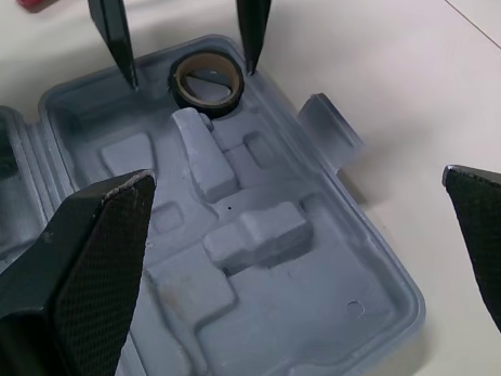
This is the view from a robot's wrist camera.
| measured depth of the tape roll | 0.26 metres. |
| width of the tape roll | 0.04 metres. |
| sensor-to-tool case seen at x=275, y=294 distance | 0.19 metres. |
